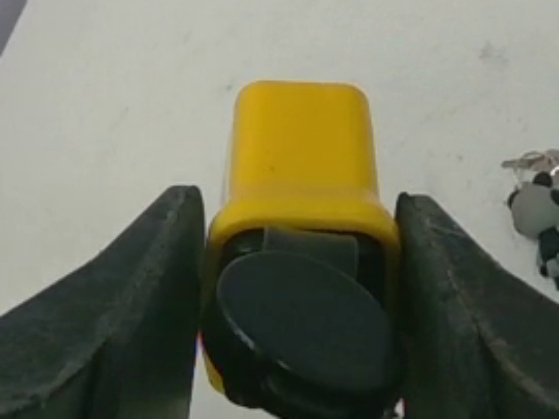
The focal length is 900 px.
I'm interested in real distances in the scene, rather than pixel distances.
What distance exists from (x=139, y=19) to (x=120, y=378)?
2.165ft

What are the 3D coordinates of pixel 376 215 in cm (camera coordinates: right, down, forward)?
(1.4, 0.1, 12.8)

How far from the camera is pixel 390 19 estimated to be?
56.5 centimetres

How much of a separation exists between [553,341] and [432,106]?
1.463ft

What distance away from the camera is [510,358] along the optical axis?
80 millimetres

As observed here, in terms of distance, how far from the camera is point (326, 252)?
124mm

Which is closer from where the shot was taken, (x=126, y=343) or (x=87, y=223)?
(x=126, y=343)

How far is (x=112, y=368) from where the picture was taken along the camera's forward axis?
8.2cm

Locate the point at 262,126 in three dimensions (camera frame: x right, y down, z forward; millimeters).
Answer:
(-2, -13, 139)

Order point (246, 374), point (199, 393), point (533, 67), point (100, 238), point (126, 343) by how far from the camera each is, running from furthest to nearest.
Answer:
point (100, 238), point (199, 393), point (533, 67), point (246, 374), point (126, 343)

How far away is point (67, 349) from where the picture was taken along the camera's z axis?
0.084 metres

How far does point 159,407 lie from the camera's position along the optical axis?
0.356ft

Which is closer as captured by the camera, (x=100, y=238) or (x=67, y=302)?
(x=67, y=302)

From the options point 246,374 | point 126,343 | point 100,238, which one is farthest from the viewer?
point 100,238

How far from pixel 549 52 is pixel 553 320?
42.8 centimetres

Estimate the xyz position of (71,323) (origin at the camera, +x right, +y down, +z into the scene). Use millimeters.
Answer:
(-20, 11, 91)

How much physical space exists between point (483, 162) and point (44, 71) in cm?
42.1

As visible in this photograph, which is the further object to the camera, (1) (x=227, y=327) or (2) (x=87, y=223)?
(2) (x=87, y=223)

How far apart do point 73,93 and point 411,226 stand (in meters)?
0.631

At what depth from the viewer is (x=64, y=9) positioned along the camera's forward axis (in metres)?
0.780

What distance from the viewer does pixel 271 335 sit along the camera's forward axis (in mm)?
111

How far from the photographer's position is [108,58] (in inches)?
28.06

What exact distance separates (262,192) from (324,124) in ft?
0.062
